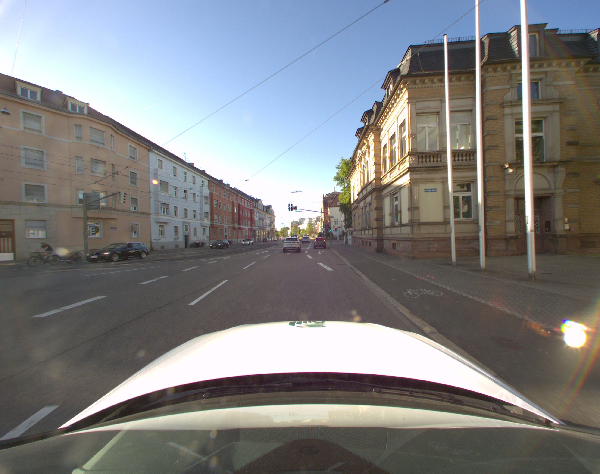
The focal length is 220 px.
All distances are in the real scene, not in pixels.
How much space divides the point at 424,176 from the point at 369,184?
728cm

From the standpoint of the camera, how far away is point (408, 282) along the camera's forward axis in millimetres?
6708

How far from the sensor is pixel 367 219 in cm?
2086

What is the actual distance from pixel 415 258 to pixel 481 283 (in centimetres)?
668

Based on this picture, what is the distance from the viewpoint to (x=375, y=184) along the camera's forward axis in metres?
18.1

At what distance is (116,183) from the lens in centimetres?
2710

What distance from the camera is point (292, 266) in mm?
11483

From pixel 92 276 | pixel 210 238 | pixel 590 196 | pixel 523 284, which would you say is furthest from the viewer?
pixel 210 238

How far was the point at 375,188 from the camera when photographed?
17841 millimetres

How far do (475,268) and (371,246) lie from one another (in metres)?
11.4

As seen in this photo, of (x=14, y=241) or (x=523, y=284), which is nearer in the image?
(x=523, y=284)

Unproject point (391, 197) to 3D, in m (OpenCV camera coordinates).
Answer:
(6.14, -2.66, 15.87)

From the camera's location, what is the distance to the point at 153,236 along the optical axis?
32971mm

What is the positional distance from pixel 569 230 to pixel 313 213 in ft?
115

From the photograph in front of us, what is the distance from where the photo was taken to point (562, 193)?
1156 centimetres

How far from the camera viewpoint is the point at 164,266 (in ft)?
39.7

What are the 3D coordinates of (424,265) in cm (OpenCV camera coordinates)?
(523, 126, 977)

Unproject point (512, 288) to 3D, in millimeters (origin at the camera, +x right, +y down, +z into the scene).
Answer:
(5011, 1239, 5394)

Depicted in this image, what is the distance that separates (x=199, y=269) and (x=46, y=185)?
2459cm

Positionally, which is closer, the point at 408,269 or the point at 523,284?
the point at 523,284

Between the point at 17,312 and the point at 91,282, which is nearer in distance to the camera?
the point at 17,312

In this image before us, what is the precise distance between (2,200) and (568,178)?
4160cm

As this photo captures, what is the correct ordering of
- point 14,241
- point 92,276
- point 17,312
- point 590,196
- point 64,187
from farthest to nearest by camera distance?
point 64,187
point 14,241
point 590,196
point 92,276
point 17,312
